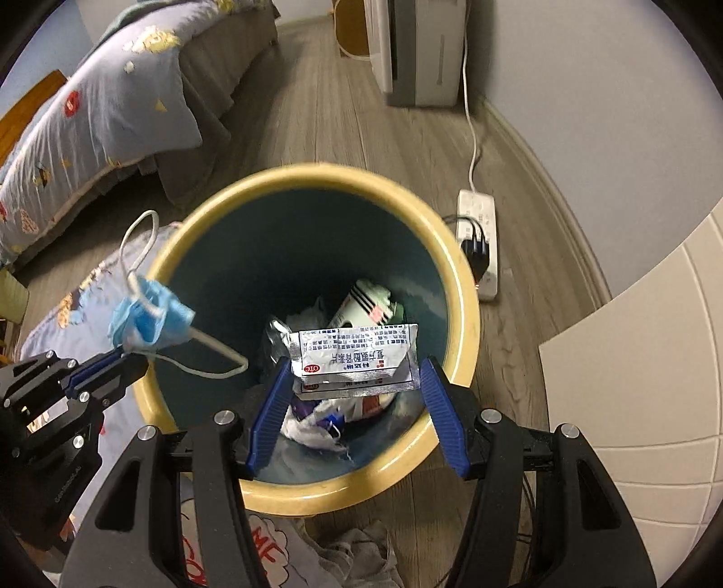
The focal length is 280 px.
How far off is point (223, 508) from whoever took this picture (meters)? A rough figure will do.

Around 0.04 meters.

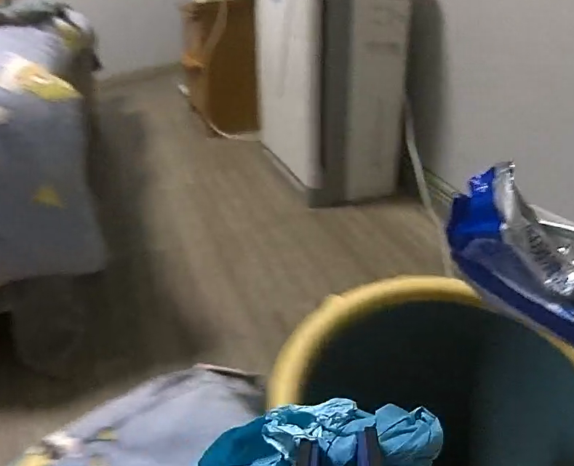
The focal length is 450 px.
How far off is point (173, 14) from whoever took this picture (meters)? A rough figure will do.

Around 2.77 meters.

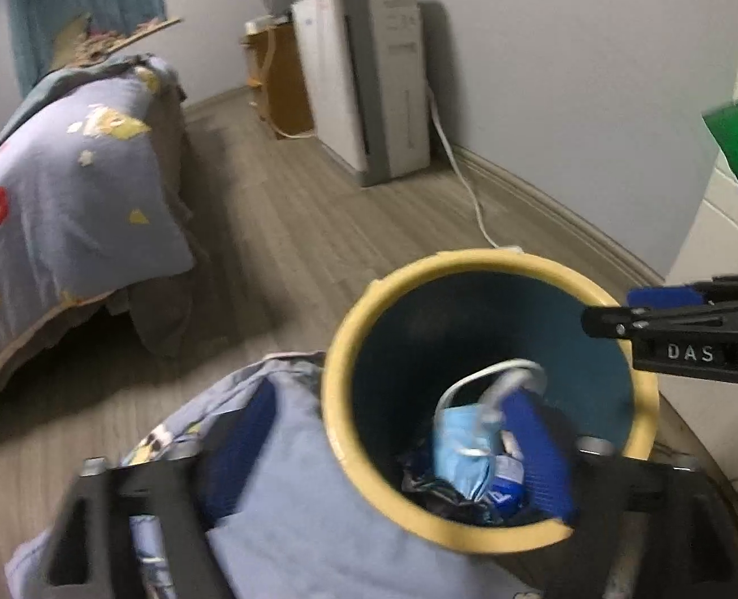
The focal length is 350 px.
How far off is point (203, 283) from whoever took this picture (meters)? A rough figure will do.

Around 0.77 meters.

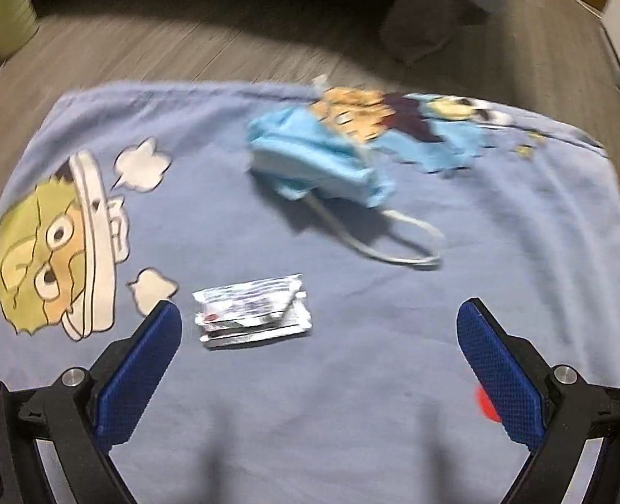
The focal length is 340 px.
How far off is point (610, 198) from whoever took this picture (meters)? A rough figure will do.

Around 0.18 meters.

